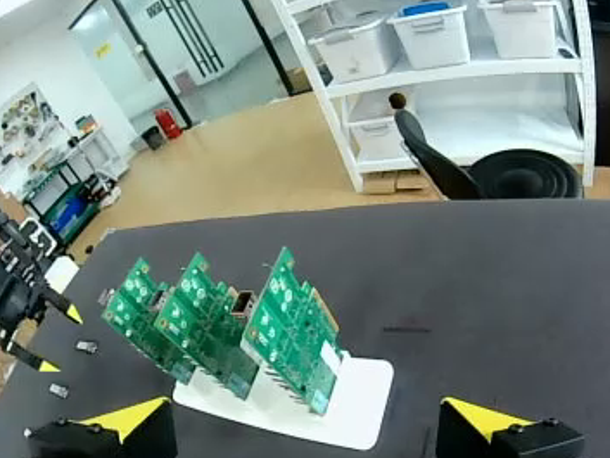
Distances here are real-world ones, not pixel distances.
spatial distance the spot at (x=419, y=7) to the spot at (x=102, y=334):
5.1 feet
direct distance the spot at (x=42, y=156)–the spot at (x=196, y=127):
6.2 feet
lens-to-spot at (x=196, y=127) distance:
13.7 feet
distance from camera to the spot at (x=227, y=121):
12.4 feet
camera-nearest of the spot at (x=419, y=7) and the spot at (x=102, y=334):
The spot at (x=102, y=334)
